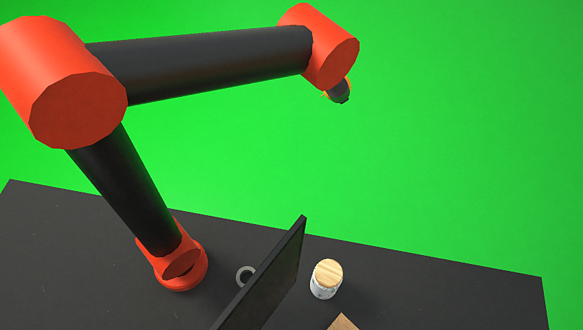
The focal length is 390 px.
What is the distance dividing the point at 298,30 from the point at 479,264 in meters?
1.713

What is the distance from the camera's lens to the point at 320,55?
514mm

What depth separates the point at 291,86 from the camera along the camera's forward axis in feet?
7.740

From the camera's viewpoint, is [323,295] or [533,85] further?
[533,85]

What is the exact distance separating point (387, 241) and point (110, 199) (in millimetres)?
1566

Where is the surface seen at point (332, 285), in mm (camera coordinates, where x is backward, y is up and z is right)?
(-764, -239, 81)

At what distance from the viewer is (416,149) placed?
2152 mm

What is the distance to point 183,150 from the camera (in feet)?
6.892

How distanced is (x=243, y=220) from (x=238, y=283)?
1.058 metres

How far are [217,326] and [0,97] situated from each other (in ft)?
8.246

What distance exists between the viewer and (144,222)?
23.08 inches

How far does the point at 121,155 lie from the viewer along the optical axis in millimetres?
451

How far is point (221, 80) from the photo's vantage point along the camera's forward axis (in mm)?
451

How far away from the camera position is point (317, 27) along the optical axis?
52.4cm

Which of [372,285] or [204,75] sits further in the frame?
[372,285]

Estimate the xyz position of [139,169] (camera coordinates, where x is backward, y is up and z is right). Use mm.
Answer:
(-503, -6, -198)

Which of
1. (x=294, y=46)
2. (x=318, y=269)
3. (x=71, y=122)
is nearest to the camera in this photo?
(x=71, y=122)
